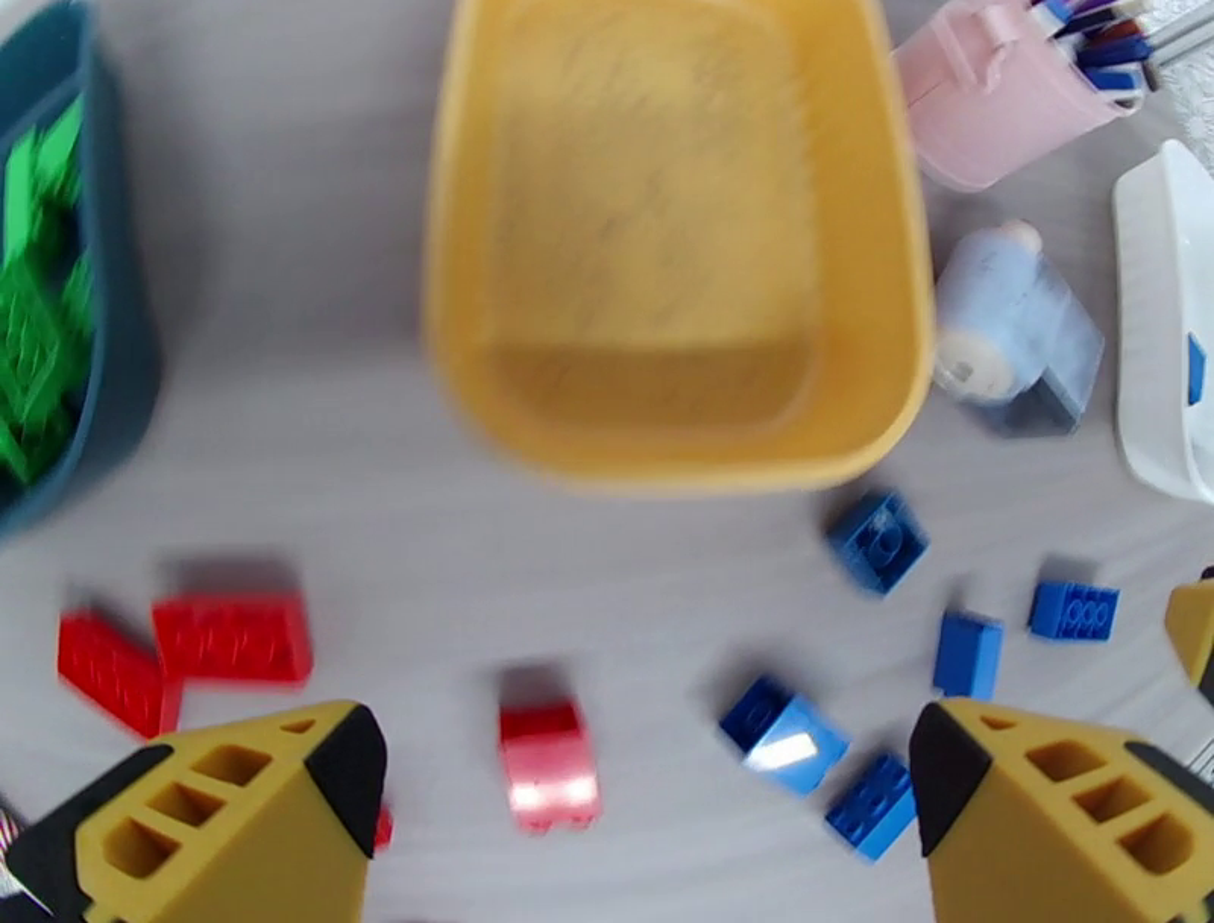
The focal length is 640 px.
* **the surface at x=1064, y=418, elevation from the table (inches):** 2
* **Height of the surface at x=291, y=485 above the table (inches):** 0
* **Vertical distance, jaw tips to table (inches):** 6
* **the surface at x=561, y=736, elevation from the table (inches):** 1
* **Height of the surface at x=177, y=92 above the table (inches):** 0
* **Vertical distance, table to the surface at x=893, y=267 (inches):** 2
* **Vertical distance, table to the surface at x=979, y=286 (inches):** 2
